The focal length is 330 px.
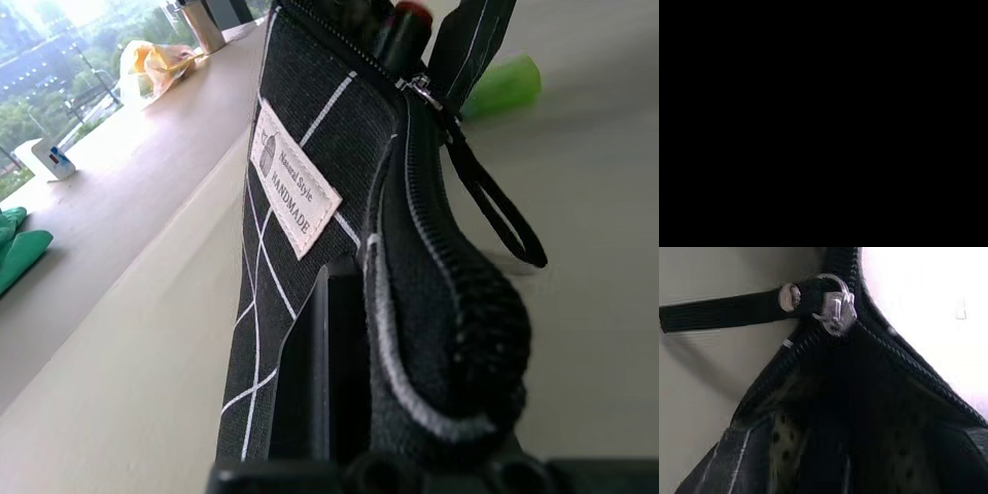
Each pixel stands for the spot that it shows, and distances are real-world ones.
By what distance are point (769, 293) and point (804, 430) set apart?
0.038 meters

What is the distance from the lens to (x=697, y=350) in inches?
4.92

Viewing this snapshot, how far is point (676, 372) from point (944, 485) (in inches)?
3.77

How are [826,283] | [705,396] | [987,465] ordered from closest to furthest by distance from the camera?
[987,465] → [826,283] → [705,396]

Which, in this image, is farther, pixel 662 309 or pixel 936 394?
pixel 662 309

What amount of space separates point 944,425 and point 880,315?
0.104ft

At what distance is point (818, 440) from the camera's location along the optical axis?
0.091 metres

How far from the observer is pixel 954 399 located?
0.251ft

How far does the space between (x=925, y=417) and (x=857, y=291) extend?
1.44 inches

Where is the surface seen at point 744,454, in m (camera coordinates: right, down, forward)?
(-0.016, 0.018, 0.068)

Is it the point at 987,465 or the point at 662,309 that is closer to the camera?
the point at 987,465

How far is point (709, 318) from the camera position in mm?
97

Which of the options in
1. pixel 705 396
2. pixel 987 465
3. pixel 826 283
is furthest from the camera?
pixel 705 396

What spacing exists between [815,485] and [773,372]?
3.0cm

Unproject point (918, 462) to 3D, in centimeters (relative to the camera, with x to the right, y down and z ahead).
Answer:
(2.3, 2.3, 7.9)

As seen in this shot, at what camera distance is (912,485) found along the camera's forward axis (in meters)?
0.079

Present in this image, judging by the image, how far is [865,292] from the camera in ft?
0.288

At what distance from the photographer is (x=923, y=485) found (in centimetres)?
7.7

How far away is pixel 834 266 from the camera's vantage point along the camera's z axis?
87 millimetres

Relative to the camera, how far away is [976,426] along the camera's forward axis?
7.4 cm

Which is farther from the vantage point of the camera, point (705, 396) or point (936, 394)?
point (705, 396)

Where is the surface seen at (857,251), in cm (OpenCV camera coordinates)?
(0.9, -3.1, 8.8)
